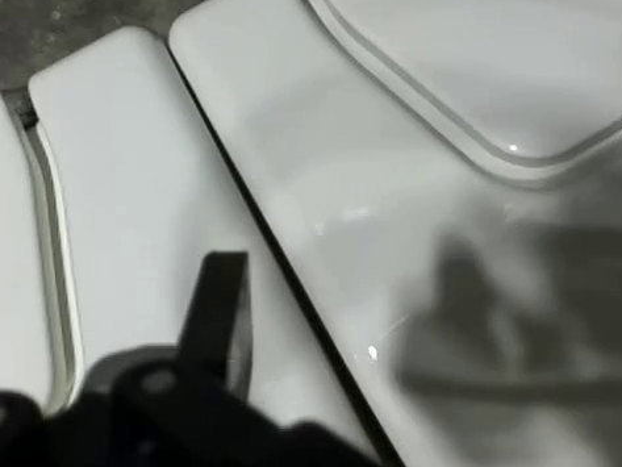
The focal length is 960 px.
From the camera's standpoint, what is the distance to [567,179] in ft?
1.127

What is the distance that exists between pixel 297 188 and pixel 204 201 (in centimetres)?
3.4

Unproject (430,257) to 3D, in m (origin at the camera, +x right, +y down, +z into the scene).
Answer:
(0.043, 0.008, 0.343)

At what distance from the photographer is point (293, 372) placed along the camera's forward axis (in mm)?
338

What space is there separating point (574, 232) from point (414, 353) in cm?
7.2

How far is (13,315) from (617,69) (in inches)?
9.17

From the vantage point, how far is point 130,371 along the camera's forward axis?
0.392 ft

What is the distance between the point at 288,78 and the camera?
361 mm

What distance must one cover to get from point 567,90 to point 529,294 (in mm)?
75

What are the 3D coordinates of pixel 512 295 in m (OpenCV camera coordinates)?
(0.072, 0.022, 0.343)

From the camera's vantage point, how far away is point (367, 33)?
0.359m

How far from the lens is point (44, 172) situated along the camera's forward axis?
36.1 cm

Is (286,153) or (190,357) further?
(286,153)

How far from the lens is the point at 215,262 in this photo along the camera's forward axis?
151mm

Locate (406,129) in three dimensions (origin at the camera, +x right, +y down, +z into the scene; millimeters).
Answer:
(35, -38, 350)

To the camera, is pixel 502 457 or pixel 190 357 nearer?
pixel 190 357

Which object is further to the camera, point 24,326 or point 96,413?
point 24,326

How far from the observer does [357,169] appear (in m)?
0.349

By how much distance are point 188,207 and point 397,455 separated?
4.54 inches

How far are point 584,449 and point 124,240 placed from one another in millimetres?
180

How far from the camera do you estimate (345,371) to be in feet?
1.131
